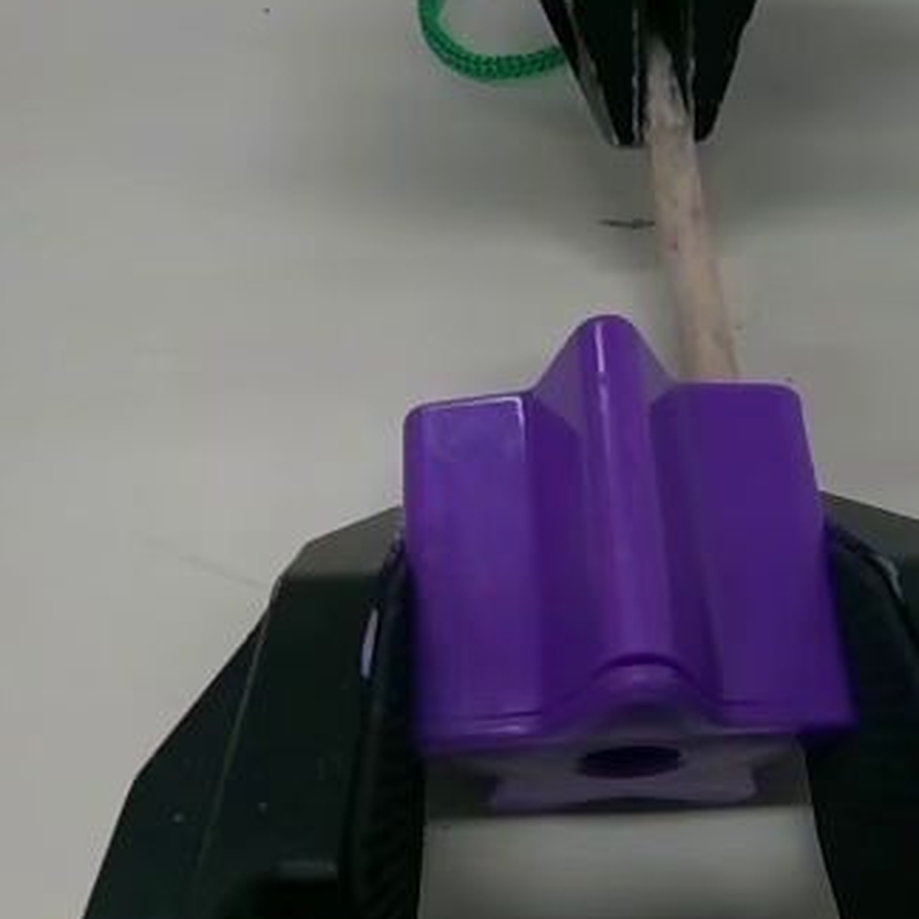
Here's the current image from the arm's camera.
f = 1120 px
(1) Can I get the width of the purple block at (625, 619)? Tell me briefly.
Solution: Something like 2.9 centimeters.
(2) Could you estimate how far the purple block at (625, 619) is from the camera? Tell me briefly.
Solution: Close to 6.8 centimeters.
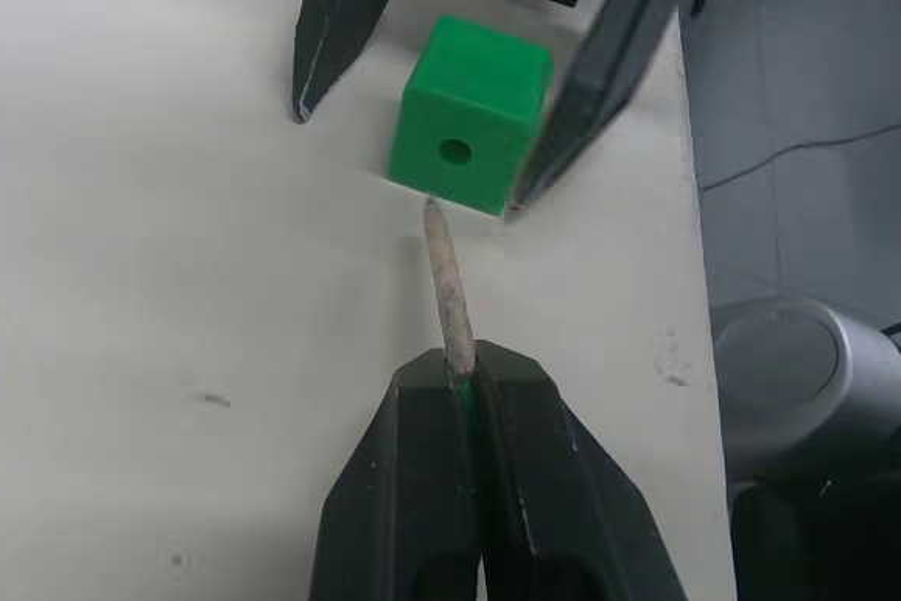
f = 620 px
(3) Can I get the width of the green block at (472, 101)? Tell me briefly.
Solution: Something like 3.1 centimeters.
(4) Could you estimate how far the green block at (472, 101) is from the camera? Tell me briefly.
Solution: Close to 13.2 centimeters.
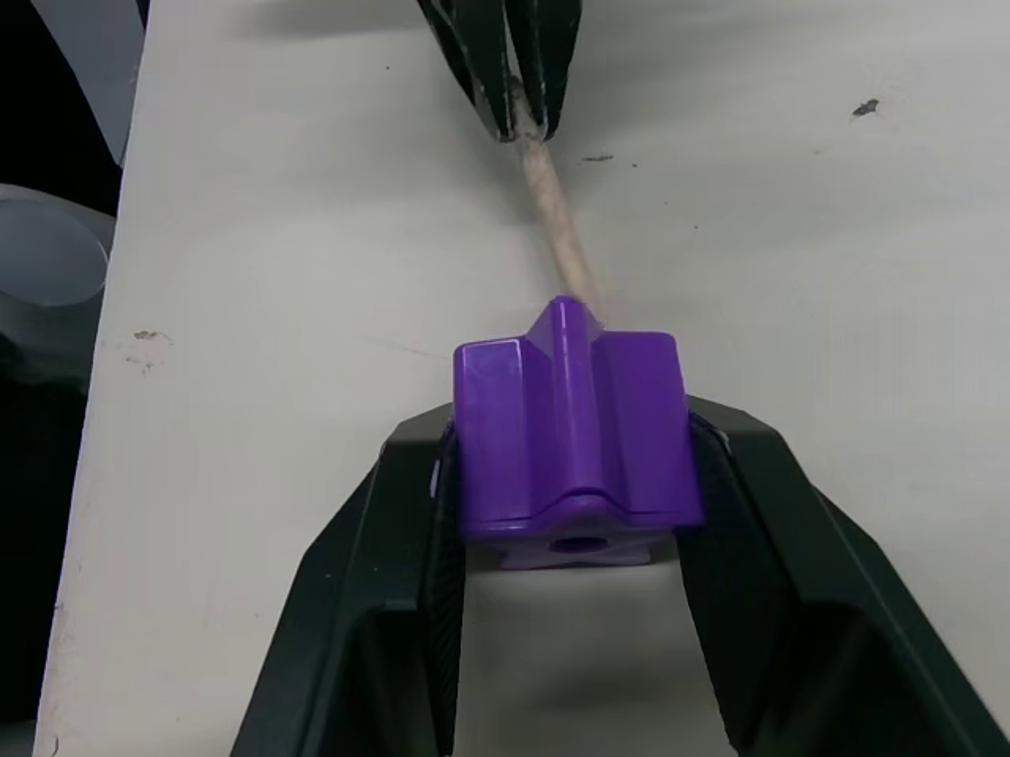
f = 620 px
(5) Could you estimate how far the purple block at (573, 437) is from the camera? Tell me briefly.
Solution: Close to 7.3 centimeters.
